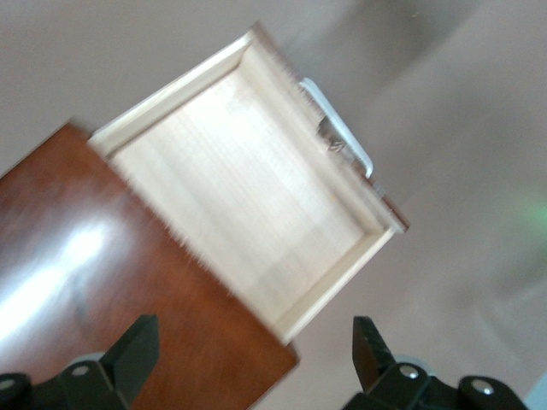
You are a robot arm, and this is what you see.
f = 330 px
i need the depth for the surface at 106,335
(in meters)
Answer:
0.328 meters
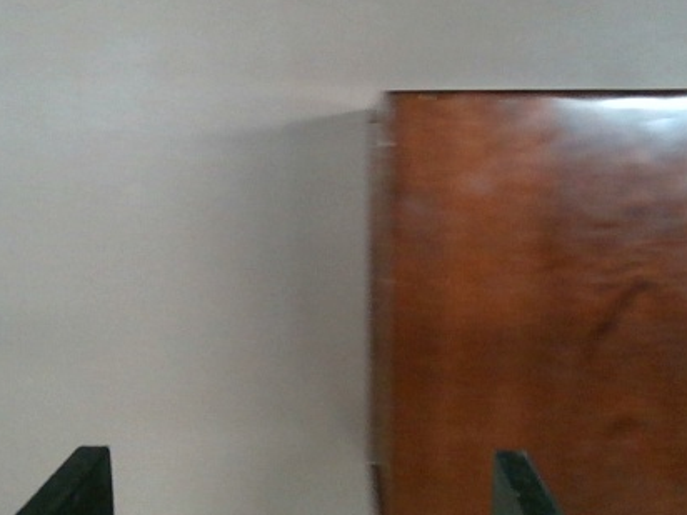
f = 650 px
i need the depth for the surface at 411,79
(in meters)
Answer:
0.579 meters
